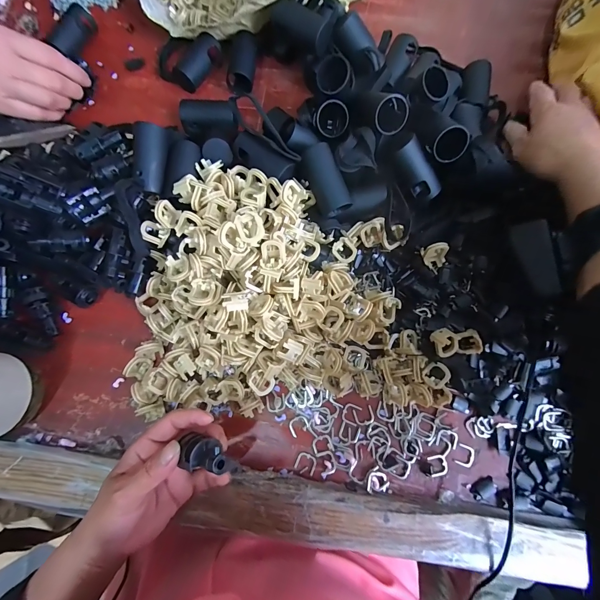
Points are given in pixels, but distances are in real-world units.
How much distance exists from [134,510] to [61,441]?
0.13 m

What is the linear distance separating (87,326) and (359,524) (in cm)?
32.9

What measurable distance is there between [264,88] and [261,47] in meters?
0.04

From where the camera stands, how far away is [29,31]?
383 mm

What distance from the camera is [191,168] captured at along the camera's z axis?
0.938ft

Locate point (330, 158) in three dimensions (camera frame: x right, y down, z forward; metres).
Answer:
(0.028, -0.129, 0.271)

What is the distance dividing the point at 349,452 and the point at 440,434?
0.09 meters

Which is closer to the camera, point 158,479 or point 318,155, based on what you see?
point 158,479

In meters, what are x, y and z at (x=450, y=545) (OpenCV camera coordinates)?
(0.131, 0.214, 0.257)

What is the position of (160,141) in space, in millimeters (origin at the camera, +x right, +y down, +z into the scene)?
(-134, -152, 284)

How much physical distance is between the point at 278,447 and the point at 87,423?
19.4cm

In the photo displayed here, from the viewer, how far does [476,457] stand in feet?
0.93

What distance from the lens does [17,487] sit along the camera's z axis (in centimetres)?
27.2

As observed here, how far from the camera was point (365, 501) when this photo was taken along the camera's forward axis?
269mm

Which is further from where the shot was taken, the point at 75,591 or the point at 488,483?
the point at 488,483

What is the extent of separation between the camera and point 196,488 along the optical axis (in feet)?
0.84

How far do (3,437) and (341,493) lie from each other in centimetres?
31.8

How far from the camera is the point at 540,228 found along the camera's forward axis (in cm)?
24.8

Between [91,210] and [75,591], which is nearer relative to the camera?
[75,591]

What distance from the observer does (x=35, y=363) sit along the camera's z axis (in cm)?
29.8

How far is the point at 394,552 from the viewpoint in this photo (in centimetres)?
25.4
